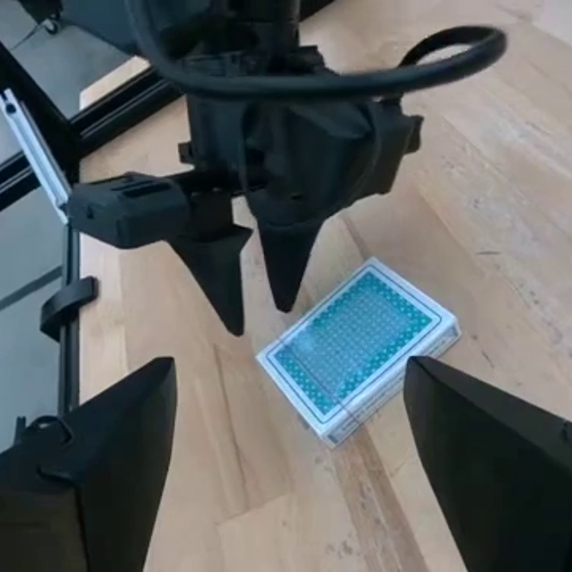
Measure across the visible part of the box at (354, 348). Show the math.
True size ≈ 9.0 cm
Opposite edges: (292, 404), (420, 291)
Apparent size = sqrt((420 - 292)^2 + (404 - 291)^2) = 171 px
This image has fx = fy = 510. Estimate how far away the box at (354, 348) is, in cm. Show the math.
Depth = focal length * true size / apparent size = 510 * 9.0 / 171 = 26.8 cm
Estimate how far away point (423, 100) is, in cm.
38.5
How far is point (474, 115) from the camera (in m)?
0.352
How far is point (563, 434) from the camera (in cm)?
6.9
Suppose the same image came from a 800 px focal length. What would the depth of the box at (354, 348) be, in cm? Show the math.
Depth = focal length * true size / apparent size = 800 * 9.0 / 171 = 42.1 cm
